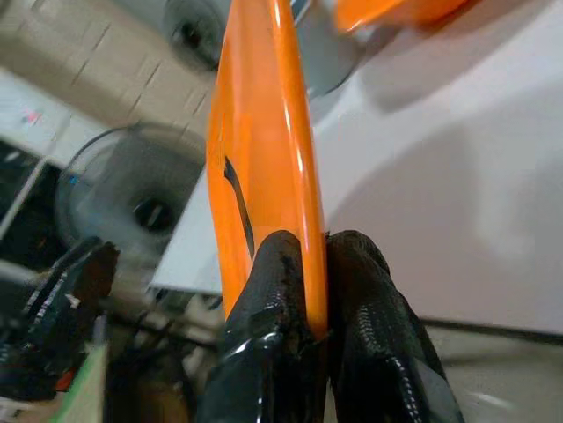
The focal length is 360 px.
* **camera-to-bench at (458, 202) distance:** 7.6 inches
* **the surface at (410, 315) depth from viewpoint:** 2.5 inches
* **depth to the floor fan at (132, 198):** 37.8 inches
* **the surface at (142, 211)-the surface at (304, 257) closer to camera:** the surface at (304, 257)
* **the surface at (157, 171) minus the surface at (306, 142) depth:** 36.4 inches
